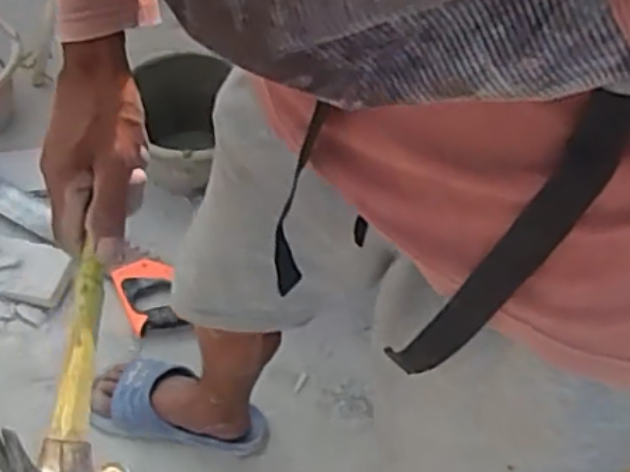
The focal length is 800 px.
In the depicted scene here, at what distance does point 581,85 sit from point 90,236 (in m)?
0.32

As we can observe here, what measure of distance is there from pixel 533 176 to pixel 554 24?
0.13 m

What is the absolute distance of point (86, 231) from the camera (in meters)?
0.52

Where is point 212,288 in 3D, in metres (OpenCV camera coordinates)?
(-0.093, 0.045, 0.702)

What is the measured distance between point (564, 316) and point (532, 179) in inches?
3.49

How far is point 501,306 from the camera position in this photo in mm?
466

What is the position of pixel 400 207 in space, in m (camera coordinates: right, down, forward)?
(0.048, -0.017, 0.481)

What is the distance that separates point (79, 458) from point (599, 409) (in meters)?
0.31

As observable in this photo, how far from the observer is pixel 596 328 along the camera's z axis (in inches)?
17.66

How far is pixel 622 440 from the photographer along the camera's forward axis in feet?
1.64

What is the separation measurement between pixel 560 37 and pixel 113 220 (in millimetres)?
312

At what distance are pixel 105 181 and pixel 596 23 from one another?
1.032ft

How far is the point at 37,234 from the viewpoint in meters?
1.24

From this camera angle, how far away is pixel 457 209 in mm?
451

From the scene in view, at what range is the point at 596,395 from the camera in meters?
0.48

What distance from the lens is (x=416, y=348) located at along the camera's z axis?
20.25 inches

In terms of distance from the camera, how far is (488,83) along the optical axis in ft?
1.04

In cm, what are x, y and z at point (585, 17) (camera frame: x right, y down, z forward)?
(9.0, -7.5, 28.8)
